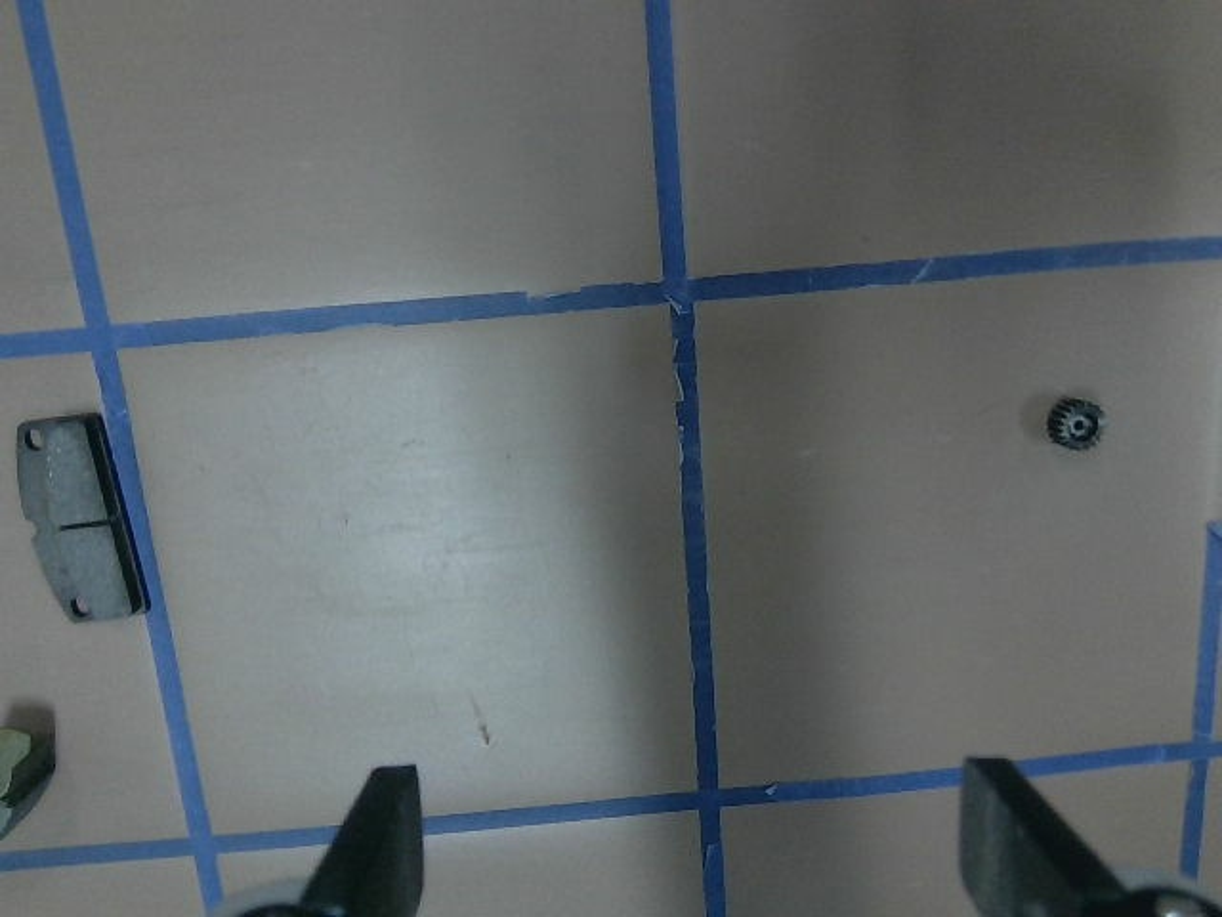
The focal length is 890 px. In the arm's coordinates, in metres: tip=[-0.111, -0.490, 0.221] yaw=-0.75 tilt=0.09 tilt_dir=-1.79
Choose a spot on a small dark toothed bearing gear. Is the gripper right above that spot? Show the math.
Small dark toothed bearing gear: at (1075, 419)
Where the gripper would land: (624, 493)
Offset right in the image ≈ 0.198 m
Offset up in the image ≈ 0.028 m
Image right, in the arm's axes = (cos(yaw), sin(yaw)) = (cos(-0.75), sin(-0.75)) = (0.732, -0.682)
Image up, in the arm's axes = (-sin(yaw), cos(yaw)) = (0.682, 0.732)
Move = offset right · image right + offset up · image up = 0.198 · (0.732, -0.682) + 0.028 · (0.682, 0.732) = (0.164, -0.115) m
Target = tip + move = (-0.111, -0.490) + (0.164, -0.115) = (0.053, -0.605) m
Length of the move = √(0.164² + (-0.115)²) = 0.200 m
Lined up (within 0.02 m)? 0.200 ≥ 0.02, so no
